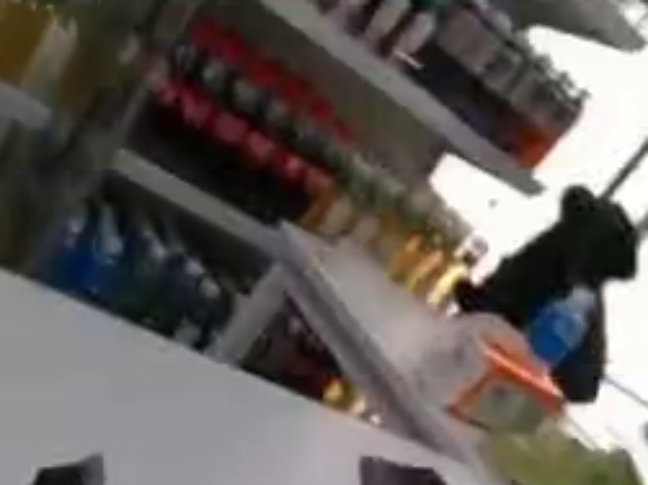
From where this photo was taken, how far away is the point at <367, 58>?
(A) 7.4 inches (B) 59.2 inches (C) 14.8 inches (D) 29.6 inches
B
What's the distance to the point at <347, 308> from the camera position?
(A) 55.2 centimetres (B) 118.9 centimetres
B
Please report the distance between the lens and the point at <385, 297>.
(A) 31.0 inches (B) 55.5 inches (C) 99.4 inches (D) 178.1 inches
B
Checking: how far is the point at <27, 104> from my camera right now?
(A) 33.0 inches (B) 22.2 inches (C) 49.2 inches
C
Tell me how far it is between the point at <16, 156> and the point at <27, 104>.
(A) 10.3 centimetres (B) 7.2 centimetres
A
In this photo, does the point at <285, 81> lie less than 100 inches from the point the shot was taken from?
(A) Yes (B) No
A
